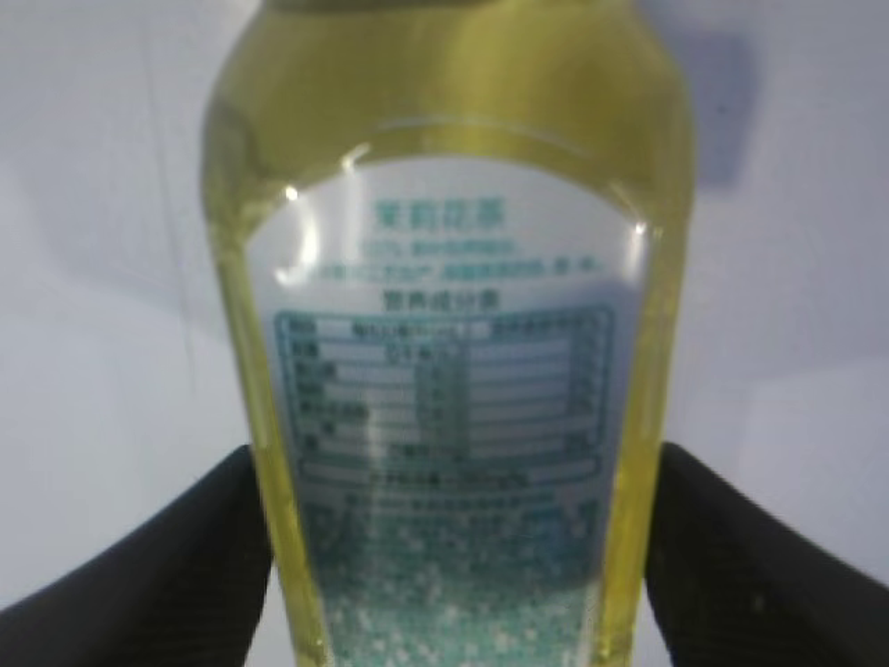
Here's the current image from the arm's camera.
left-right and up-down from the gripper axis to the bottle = 2 mm to the left and 61 mm up
